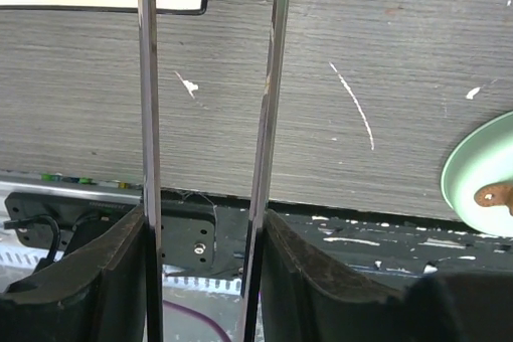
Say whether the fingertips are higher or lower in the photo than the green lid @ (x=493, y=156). The fingertips are lower in the photo.
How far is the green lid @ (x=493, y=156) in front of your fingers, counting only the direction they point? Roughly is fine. 0.09 m along the approach axis.
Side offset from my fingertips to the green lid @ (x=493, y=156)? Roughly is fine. 0.19 m right, more or less.
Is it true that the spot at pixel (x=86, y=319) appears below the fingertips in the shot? Yes.
